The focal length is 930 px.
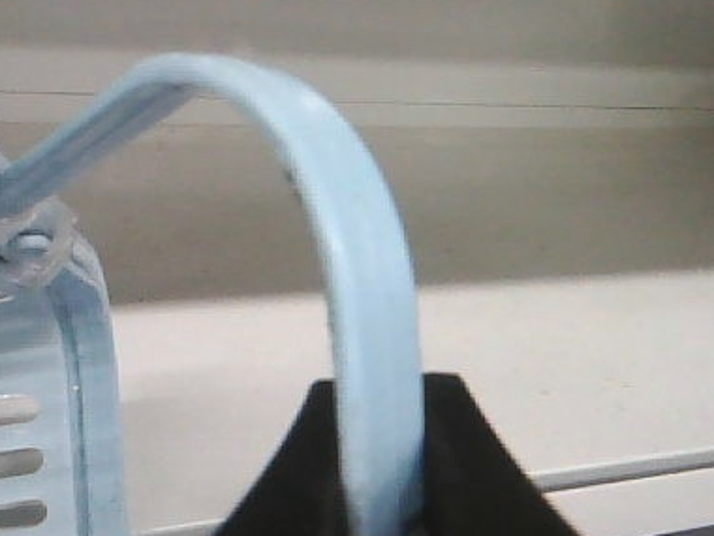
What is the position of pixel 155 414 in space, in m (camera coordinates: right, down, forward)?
(-0.085, 0.062, 0.403)

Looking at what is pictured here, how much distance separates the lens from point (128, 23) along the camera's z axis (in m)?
0.58

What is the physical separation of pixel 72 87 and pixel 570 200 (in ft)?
1.11

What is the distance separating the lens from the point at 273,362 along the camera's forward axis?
0.45 meters

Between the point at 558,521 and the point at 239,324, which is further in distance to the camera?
the point at 239,324

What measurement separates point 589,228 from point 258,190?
0.717 ft

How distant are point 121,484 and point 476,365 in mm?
218

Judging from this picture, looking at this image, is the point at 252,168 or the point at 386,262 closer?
the point at 386,262

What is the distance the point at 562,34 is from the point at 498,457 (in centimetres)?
62.8

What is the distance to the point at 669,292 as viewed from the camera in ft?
1.81

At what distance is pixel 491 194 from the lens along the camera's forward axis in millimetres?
625

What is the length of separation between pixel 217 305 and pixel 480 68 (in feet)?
1.02

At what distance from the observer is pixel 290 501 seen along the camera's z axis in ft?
0.30

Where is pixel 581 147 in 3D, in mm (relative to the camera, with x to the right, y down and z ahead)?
(174, -93, 710)

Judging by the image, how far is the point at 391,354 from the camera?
94 millimetres

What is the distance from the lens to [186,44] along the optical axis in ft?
1.98

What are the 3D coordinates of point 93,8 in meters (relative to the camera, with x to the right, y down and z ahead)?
(-0.161, -0.158, 0.564)

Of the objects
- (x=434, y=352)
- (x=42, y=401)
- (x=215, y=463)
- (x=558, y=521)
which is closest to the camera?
(x=558, y=521)

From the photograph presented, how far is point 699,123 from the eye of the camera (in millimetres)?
752

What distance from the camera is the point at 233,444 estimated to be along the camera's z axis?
400mm

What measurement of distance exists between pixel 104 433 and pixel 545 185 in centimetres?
42.4

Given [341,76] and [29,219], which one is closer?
[29,219]

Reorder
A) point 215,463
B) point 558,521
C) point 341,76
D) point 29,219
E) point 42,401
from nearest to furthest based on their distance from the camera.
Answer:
point 558,521, point 29,219, point 42,401, point 215,463, point 341,76
